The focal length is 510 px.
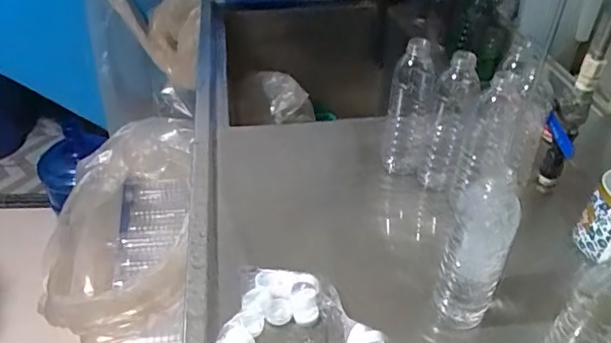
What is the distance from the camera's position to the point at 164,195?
1.517m

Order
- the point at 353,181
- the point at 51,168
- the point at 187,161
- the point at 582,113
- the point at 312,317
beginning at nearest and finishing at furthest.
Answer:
the point at 312,317 < the point at 582,113 < the point at 353,181 < the point at 187,161 < the point at 51,168

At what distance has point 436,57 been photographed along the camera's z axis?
119.7cm

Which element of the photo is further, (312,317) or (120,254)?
(120,254)

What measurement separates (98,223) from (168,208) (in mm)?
243

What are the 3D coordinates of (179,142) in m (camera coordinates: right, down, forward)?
(-0.343, -0.078, 1.389)

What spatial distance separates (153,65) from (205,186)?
1.125 m

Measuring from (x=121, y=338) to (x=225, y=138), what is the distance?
50.6 cm

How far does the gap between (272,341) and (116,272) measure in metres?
0.878

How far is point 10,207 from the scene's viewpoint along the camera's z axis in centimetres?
201.4

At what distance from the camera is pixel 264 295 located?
1.913 ft

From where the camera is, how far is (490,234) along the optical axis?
50.1 centimetres

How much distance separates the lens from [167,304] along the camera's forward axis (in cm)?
116.3

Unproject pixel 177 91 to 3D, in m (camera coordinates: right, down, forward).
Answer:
(-0.441, -0.276, 1.764)

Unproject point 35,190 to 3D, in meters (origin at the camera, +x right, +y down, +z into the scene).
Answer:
(-1.060, 0.076, 2.004)

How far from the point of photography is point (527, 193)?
781mm

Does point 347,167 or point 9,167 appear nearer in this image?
point 347,167

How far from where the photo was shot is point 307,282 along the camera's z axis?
59.8cm

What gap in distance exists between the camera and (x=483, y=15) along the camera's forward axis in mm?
948

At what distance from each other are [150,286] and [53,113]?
1.399 m

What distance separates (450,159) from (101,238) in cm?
96.7

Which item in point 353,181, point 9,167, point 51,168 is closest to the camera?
point 353,181

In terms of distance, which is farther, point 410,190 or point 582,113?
point 410,190
